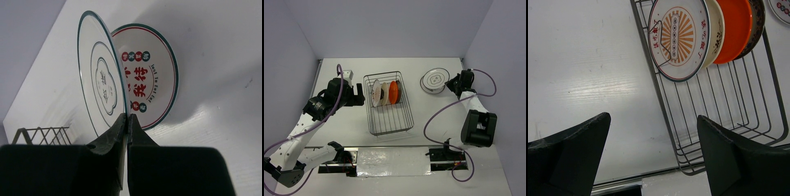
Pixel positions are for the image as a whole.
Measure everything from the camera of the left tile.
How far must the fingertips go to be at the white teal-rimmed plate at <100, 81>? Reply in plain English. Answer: Distance from the fingertips to the white teal-rimmed plate at <100, 81>: 8.7 centimeters.
